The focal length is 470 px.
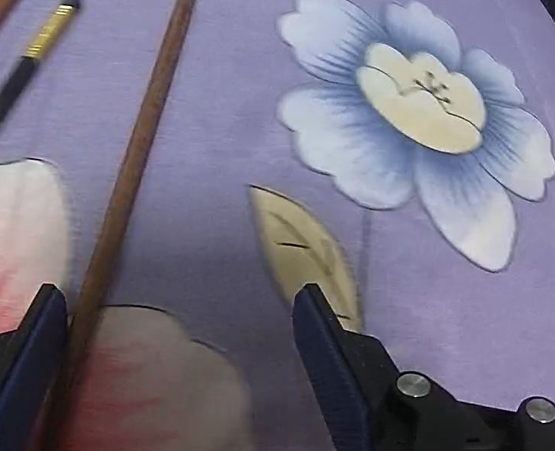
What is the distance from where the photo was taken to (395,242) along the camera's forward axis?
0.512 ft

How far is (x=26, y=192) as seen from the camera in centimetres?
12.9

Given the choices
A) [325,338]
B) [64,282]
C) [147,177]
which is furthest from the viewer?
[147,177]

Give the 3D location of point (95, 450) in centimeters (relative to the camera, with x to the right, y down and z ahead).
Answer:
(-4.4, 6.0, 10.5)

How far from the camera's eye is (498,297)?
6.21 inches

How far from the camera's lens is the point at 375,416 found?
78 millimetres

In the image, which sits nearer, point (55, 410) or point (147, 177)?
point (55, 410)

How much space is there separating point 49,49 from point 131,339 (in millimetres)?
115

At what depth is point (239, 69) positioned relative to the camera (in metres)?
0.17

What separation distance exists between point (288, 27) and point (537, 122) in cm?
13.6

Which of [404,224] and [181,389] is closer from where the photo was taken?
[181,389]

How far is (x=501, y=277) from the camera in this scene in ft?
0.53

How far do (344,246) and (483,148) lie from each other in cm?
8.8

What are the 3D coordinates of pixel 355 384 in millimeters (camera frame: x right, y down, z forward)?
(16, 30, 86)

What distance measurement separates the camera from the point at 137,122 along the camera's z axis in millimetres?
151

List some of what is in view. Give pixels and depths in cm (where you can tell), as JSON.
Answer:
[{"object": "gold band", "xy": [51, 31]}, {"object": "single brown chopstick", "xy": [134, 156], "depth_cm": 14.5}]

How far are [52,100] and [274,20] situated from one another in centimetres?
10.2

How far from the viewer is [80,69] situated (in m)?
0.15
